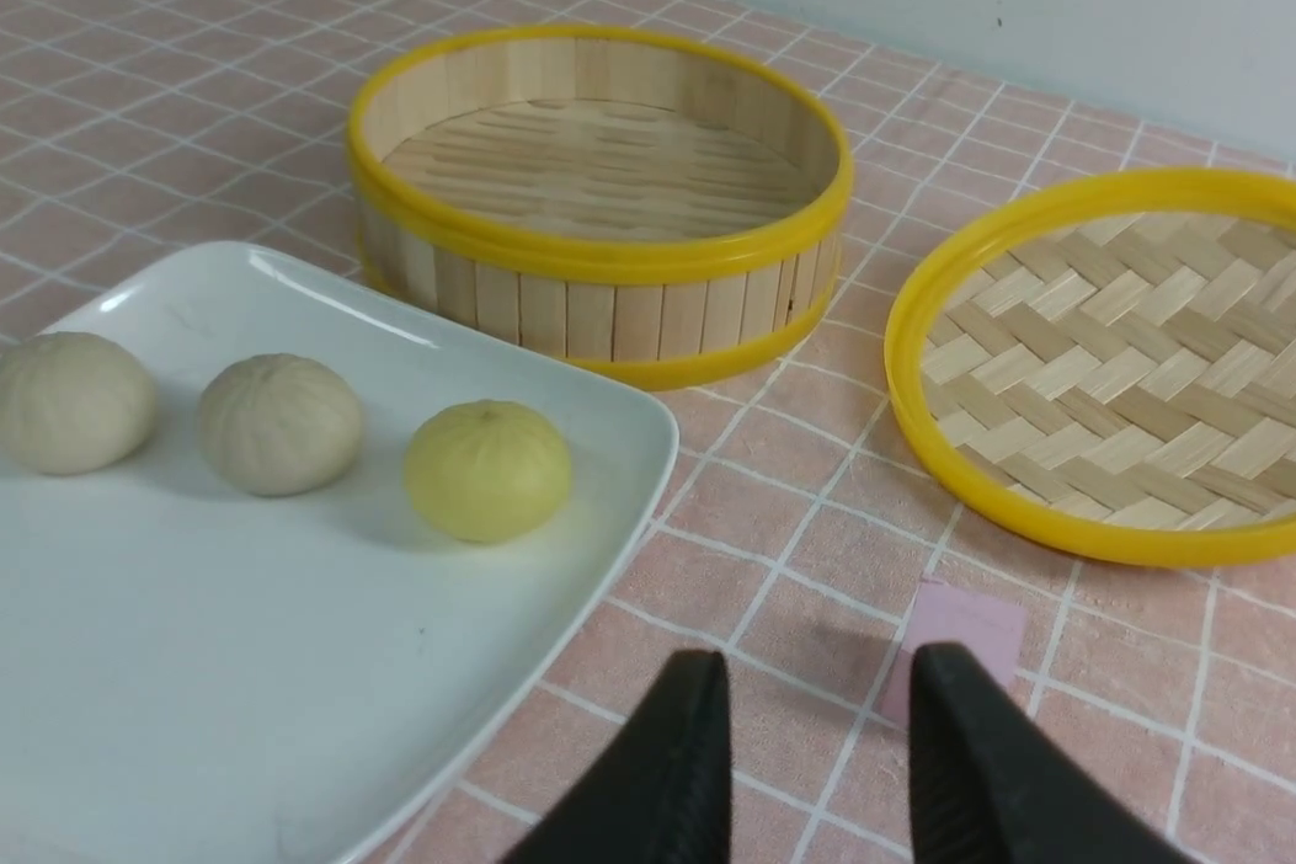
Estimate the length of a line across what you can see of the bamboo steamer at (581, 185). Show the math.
Real span ≈ 22.4 cm
Opposite edges: (352, 109), (840, 271)
Span in the image = √((840 - 352)² + (271 - 109)²) = 514 px
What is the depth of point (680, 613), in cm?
37.7
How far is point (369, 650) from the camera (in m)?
0.347
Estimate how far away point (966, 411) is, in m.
0.470
